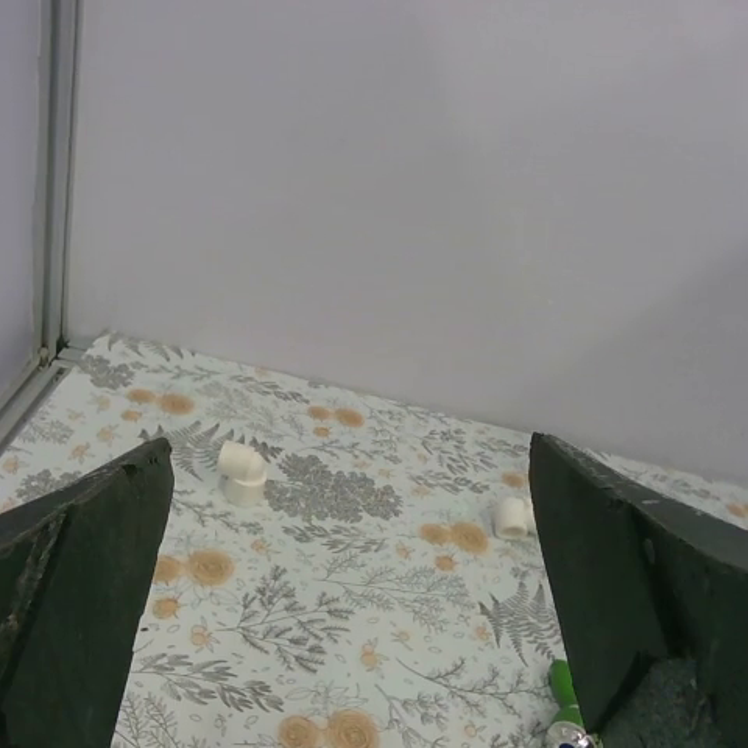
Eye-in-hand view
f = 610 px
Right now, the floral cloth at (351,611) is 0.428 m from the gripper tips.
